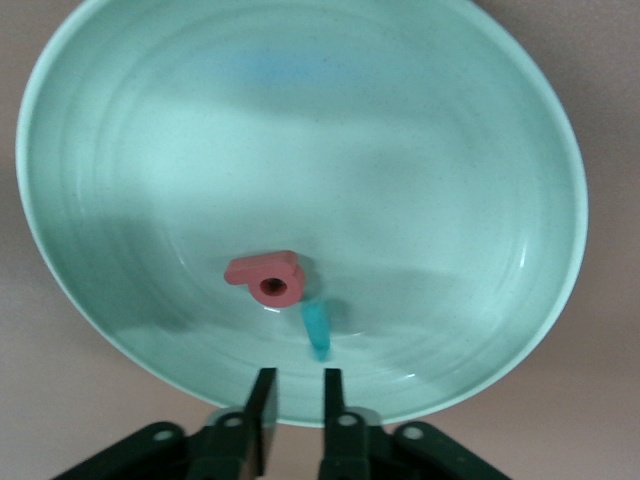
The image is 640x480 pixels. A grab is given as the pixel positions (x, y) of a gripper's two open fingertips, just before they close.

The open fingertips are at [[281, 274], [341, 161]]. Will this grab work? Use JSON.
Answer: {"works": false, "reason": "finger_hits_object"}

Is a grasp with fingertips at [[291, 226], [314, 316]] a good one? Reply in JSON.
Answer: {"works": false, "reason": "slips"}

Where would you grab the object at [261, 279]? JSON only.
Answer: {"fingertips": [[205, 258], [325, 298]]}

